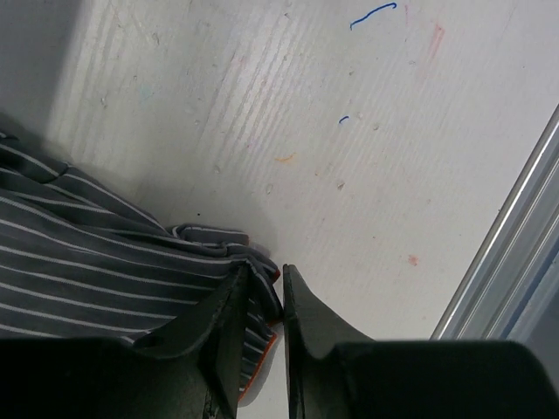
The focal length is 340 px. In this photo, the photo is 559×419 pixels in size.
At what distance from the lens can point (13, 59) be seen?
108mm

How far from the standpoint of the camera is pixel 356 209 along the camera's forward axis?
173 mm

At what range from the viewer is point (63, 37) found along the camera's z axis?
0.362 ft

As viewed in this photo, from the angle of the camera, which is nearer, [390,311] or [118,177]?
[118,177]

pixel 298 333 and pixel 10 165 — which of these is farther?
pixel 10 165

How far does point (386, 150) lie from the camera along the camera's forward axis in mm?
168

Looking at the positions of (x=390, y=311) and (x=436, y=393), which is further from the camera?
(x=390, y=311)

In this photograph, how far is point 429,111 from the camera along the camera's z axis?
0.556ft

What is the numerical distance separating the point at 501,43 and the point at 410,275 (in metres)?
0.13

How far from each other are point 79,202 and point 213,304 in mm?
66

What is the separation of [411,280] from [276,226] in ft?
0.32

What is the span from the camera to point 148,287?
0.457 ft

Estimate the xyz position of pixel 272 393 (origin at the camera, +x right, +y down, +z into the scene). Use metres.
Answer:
(-0.002, 0.028, 0.052)

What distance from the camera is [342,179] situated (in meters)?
0.17

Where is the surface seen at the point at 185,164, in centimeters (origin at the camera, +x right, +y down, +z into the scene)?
(-4.0, -1.9, 13.7)

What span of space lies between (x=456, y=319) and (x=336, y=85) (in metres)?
0.17

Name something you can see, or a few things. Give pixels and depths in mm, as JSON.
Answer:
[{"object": "rail", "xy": [507, 253], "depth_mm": 222}, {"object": "grey-and-white striped underwear", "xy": [79, 262], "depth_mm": 127}]

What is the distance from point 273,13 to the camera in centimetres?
13.0
